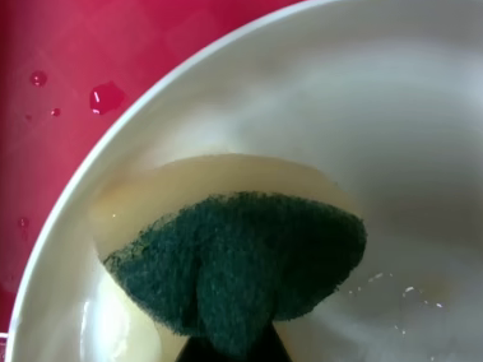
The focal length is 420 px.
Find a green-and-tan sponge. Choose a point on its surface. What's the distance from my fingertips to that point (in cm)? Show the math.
Where the fingertips would meet: pixel (232, 342), depth ≈ 9.5 cm
Green-and-tan sponge: pixel (231, 267), depth ≈ 7.6 cm
Forward = object depth − fingertip depth = 7.6 − 9.5 = -1.9 cm
Right of the fingertips ≈ 0.0 cm
Down from the fingertips ≈ -2.1 cm
Distance = √(forward² + right² + down²) = √((-1.9)² + 0.0² + (-2.1)²) = 2.8 cm
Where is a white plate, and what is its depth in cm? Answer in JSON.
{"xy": [430, 88], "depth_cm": 10.2}
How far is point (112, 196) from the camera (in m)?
0.098
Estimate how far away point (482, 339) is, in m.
0.125
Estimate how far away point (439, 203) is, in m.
0.112
